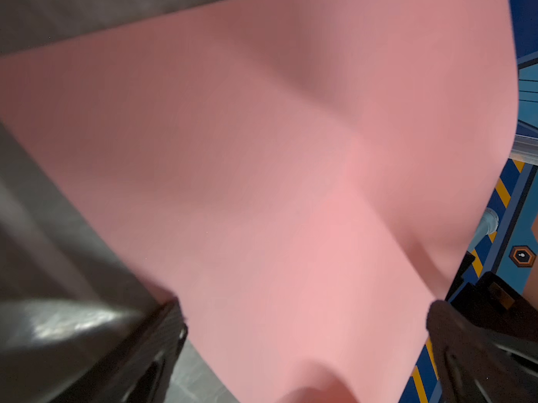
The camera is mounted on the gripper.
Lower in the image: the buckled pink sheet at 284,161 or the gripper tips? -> The gripper tips
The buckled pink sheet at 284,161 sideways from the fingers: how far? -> Left by 0.9 cm
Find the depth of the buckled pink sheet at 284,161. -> Around 10.5 cm
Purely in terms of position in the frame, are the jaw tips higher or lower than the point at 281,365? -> Higher
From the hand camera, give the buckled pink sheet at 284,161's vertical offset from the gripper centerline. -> Up by 4.3 cm
